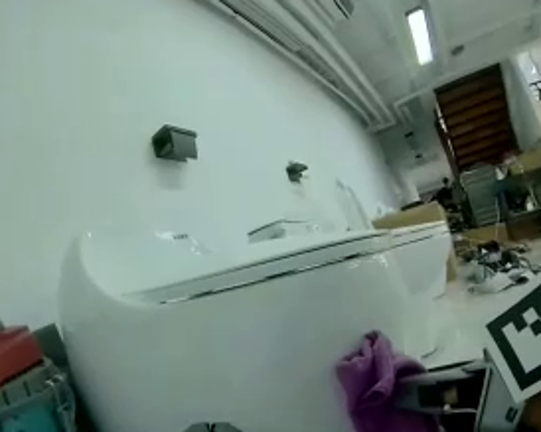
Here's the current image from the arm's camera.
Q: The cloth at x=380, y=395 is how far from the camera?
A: About 25.2 centimetres.
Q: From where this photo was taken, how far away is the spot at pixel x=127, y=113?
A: About 116.0 centimetres from the camera.
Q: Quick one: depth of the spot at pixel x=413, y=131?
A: The depth is 619.6 centimetres.
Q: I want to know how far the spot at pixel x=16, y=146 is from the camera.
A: Close to 73.7 centimetres.
